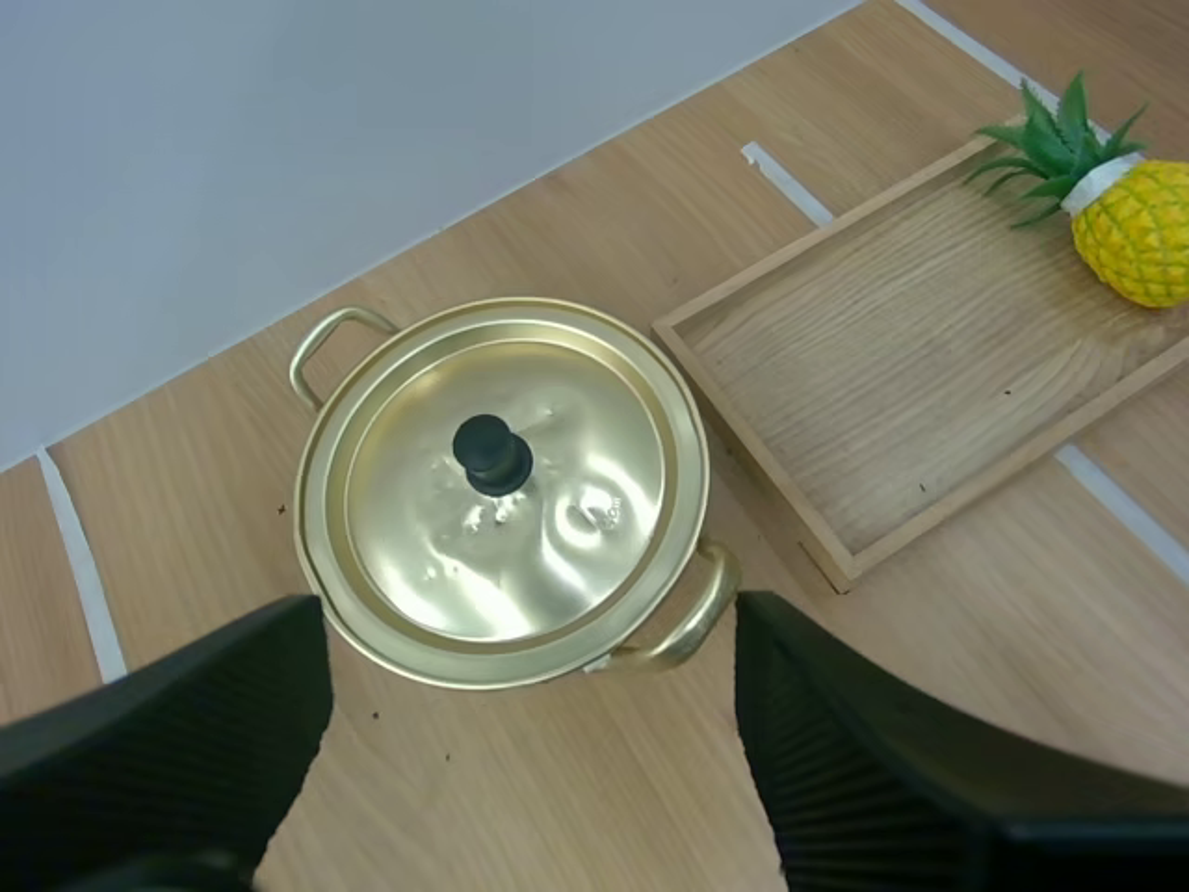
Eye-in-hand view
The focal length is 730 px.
**Question:** Tell me if the lid would slide into a 11 centimeters opening without touching the sides.
**Answer:** No

**Question:** distance the small black knob located at (493, 452) and the lid located at (558, 502)
Use centimetres. Reply in plain English.
**Answer:** The direct distance between the small black knob and the lid works out to 3.5 centimeters.

